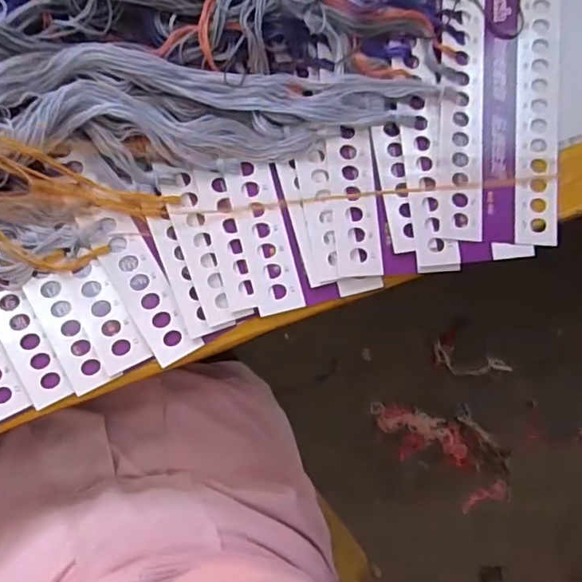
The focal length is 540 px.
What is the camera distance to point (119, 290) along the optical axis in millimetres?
329

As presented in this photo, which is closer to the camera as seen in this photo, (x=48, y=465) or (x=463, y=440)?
(x=48, y=465)

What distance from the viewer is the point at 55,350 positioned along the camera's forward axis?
0.313 meters

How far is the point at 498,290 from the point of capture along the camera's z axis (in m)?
1.144

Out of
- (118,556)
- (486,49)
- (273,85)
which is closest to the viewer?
(118,556)

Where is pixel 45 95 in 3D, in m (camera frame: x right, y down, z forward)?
(-0.143, -0.112, 0.316)

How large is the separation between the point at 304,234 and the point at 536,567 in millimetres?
1032

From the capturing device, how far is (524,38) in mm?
419

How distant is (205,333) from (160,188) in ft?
0.308

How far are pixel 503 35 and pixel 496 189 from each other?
0.103 meters

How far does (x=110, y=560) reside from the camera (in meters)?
0.303

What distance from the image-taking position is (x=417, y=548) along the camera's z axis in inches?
44.05

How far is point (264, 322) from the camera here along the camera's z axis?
348 millimetres

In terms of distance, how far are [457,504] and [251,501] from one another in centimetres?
83.9

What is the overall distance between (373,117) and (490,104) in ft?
0.277

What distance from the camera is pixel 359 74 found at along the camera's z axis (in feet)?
1.238

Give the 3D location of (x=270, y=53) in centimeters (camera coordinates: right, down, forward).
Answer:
(-1.6, -14.6, 36.8)

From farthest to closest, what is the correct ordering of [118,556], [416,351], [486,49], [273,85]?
[416,351], [486,49], [273,85], [118,556]

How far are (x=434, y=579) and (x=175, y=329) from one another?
104.6cm

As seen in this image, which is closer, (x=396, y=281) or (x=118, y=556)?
(x=118, y=556)

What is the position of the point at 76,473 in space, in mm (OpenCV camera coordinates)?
(-162, 137, 377)

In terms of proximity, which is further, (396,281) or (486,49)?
(486,49)

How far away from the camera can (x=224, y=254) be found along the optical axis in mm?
344
